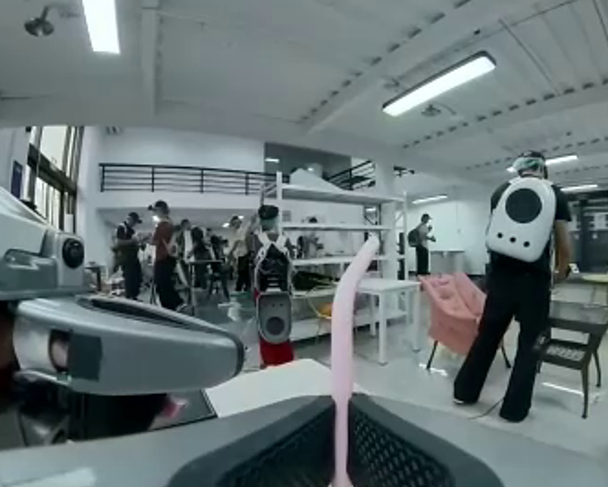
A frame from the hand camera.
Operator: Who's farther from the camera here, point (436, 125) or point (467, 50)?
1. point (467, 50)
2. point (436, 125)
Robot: 2.
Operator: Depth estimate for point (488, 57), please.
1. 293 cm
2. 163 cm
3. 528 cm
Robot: 2.
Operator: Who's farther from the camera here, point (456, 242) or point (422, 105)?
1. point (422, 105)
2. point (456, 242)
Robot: 2.
